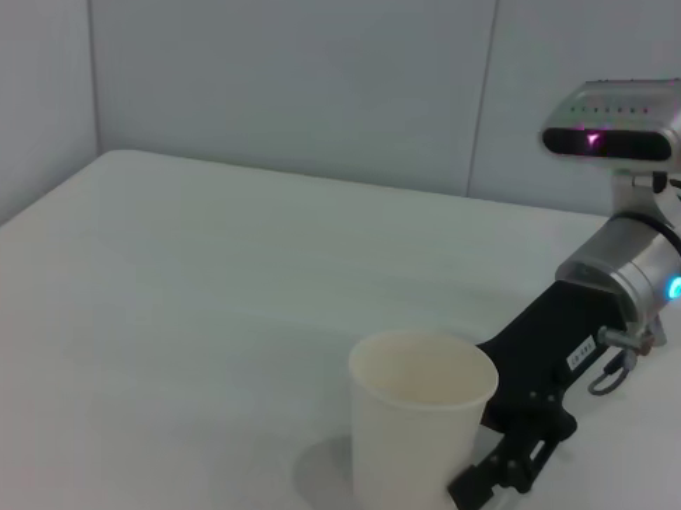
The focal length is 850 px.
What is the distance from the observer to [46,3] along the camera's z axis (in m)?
0.761

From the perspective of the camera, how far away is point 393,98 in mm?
829

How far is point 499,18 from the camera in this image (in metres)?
0.782

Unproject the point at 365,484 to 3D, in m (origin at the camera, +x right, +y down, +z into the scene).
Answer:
(0.012, 0.115, 0.427)

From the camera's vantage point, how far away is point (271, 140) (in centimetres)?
86.9

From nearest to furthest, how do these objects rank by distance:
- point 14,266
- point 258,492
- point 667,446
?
point 258,492 < point 667,446 < point 14,266

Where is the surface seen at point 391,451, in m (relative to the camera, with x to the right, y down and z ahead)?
(0.024, 0.094, 0.405)

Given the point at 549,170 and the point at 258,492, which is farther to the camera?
the point at 549,170

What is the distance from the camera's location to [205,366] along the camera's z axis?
53.7 cm

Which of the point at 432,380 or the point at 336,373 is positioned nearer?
the point at 432,380

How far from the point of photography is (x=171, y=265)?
66.3 centimetres

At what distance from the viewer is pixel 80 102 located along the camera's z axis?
848 millimetres

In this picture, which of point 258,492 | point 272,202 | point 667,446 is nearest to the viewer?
point 258,492

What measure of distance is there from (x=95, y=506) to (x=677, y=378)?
386 millimetres

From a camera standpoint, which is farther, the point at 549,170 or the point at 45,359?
the point at 549,170

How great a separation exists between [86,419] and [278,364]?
127mm

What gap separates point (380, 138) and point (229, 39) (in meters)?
0.174

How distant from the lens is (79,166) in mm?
862

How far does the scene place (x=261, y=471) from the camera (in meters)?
0.449

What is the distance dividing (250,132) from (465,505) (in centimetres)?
54.0

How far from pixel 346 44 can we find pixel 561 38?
19.2cm

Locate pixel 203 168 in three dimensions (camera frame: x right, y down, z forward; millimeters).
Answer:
(-140, -88, 872)

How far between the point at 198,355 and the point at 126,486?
134 millimetres
